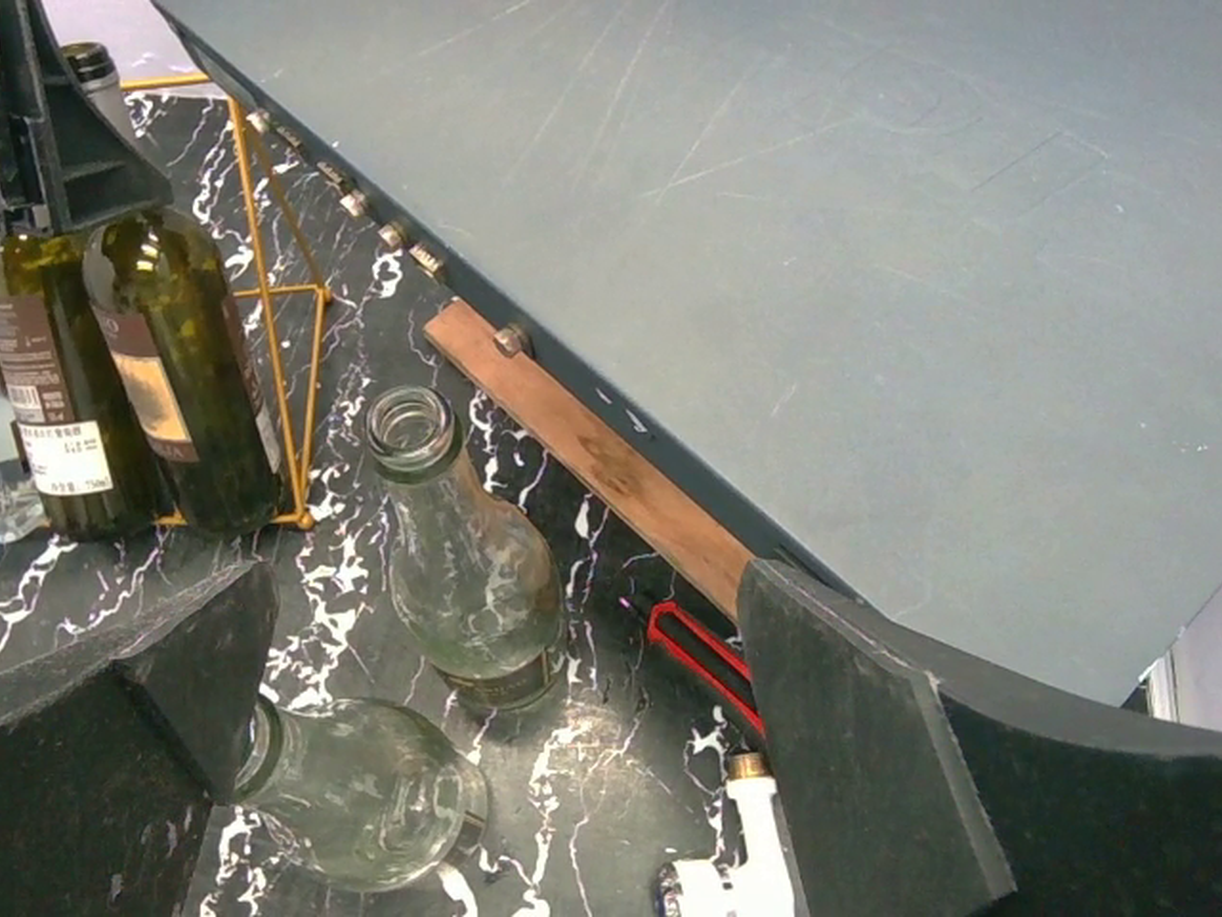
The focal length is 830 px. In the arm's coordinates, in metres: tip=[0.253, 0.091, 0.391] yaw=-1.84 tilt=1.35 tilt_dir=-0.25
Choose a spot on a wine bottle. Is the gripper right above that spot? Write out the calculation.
Wine bottle: pixel (182, 373)
Spot straight below the gripper: (573, 795)
Gap right in the image ≈ -0.209 m
Gap up in the image ≈ 0.217 m
Image right, in the arm's axes = (cos(yaw), sin(yaw)) = (cos(-1.84), sin(-1.84)) = (-0.266, -0.964)
Image up, in the arm's axes = (-sin(yaw), cos(yaw)) = (0.964, -0.266)
Move = gap right * image right + gap up * image up = -0.209 * (-0.266, -0.964) + 0.217 * (0.964, -0.266) = (0.265, 0.144) m
New position = tip + move = (0.253, 0.091) + (0.265, 0.144) = (0.518, 0.235) m
Distance to move = sqrt(0.265^2 + 0.144^2) = 0.302 m
Lined up (within 0.02 m)? 0.302 >= 0.02, so no
